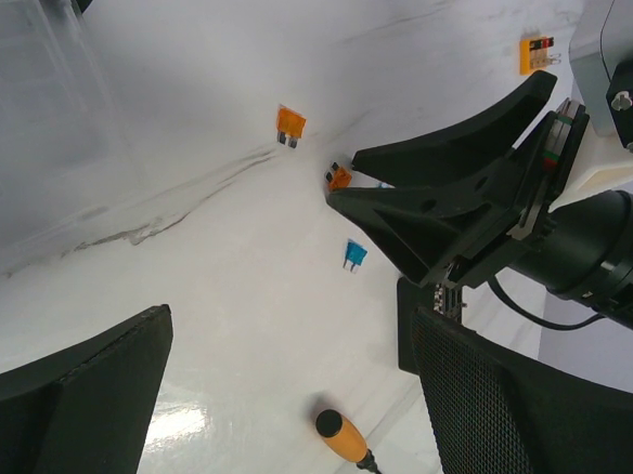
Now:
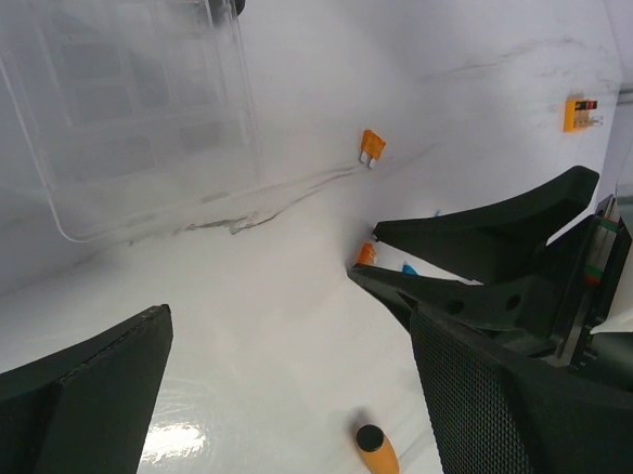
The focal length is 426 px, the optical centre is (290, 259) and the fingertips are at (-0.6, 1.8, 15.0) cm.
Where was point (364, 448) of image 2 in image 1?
[324, 434]
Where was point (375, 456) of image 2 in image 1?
[336, 440]
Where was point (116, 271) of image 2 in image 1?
[2, 305]
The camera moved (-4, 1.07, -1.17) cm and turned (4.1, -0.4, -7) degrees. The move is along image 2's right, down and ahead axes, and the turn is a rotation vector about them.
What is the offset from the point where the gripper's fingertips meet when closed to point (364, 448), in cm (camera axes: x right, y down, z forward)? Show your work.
In image 1: (324, 434)
Lens distortion: small
Corrected for the turn = (324, 434) rotated by (-4.1, 0.4, 7) degrees = (304, 474)
Shift in x = 304 - 364 = -60 px
Pixels from centre = 304 - 290 = 14 px
Depth = (focal length × move right - pixels from centre × move ahead) / shift = (426 × (-4) - 14 × (-1.17)) / (-60) = (-1704 - (-16.38)) / (-60) = -1687.62 / (-60) = 28.1 cm
Right of the camera ≈ 4.9 cm
Down from the camera ≈ 12.6 cm
From the fingertips = (right, down, depth) - fingertips = (4.9, 12.6, 28.1) - (-0.6, 1.8, 15.0) = (5.5, 10.8, 13.1) cm
Is that point where the fingertips would close? no
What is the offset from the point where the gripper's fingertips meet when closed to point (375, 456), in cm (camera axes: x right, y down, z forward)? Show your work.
In image 1: (336, 440)
Lens distortion: small
Corrected for the turn = (336, 440) rotated by (-4.1, 0.4, 7) degrees = (316, 482)
Shift in x = 316 - 375 = -59 px
Pixels from centre = 316 - 290 = 26 px
Depth = (focal length × move right - pixels from centre × move ahead) / shift = (426 × (-4) - 26 × (-1.17)) / (-59) = (-1704 - (-30.42)) / (-59) = -1673.58 / (-59) = 28.4 cm
Right of the camera = (x - centre x) × depth / focal length = (375 - 290) × 28.4 / 426 = 5.7 cm
Down from the camera = (y - centre y) × depth / focal length = (456 - 259) × 28.4 / 426 = 13.1 cm
From the fingertips = (right, down, depth) - fingertips = (5.7, 13.1, 28.4) - (-0.6, 1.8, 15.0) = (6.3, 11.3, 13.4) cm
Is that point where the fingertips would close? no
